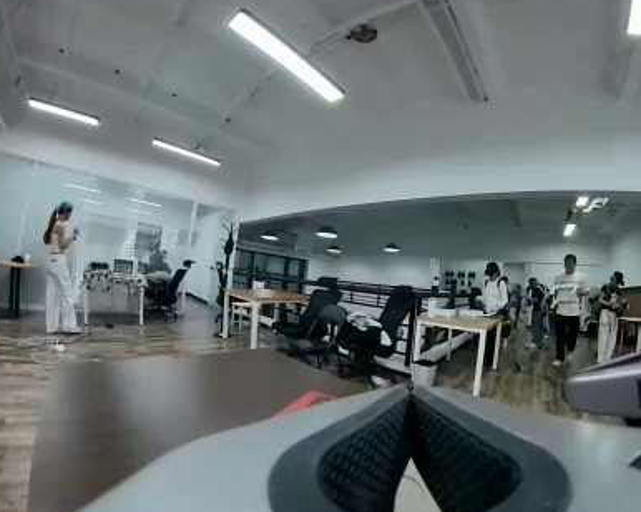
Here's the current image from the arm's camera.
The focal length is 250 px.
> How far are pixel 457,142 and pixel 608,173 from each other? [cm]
~159.8 centimetres
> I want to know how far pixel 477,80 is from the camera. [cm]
~192.4 centimetres
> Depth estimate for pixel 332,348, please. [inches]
~92.9 inches
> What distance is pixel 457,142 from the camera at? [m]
~2.352 metres
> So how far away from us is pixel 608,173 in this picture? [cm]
~120.3 centimetres
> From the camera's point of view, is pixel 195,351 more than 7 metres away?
No
